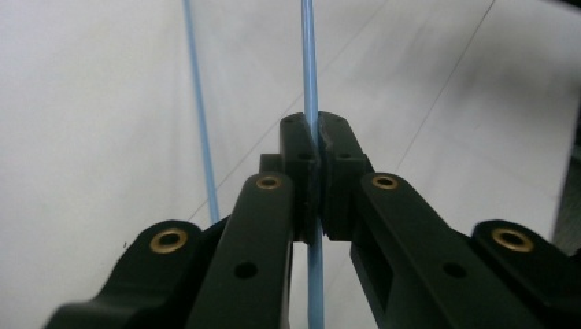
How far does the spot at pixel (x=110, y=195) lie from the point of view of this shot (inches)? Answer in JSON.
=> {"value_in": 7.3}
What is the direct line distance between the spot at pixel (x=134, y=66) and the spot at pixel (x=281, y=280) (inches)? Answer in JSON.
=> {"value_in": 9.5}
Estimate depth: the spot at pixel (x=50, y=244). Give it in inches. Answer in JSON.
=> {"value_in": 6.6}
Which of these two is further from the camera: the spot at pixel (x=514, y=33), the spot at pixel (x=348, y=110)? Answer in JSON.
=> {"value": "spot at pixel (x=514, y=33)"}
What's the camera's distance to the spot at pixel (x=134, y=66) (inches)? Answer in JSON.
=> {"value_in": 9.3}
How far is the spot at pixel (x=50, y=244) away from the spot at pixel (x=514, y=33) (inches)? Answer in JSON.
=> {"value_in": 16.4}
